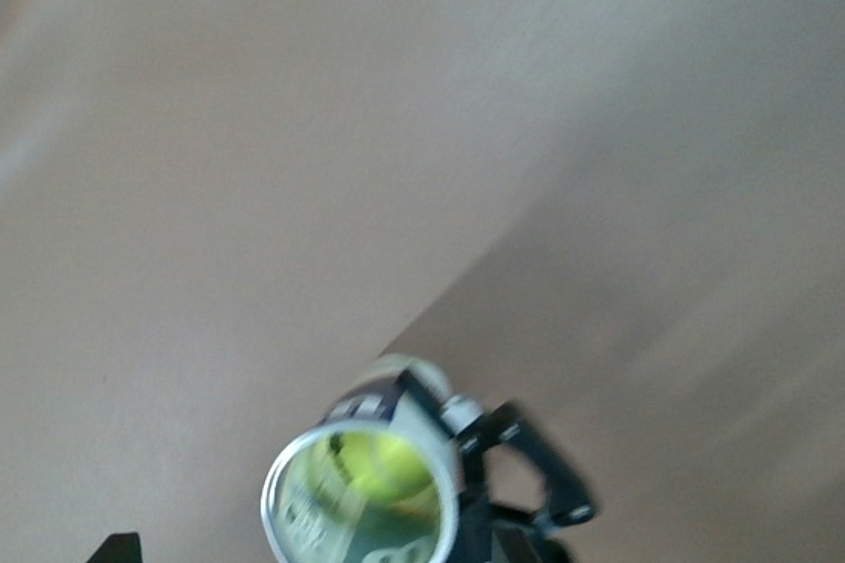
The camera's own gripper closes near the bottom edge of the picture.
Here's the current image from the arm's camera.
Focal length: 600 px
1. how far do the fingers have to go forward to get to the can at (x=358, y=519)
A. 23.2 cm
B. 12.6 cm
B
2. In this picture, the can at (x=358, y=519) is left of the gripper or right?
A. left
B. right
B
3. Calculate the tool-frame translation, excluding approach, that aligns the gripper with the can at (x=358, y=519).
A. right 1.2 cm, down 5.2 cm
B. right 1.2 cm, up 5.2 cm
A
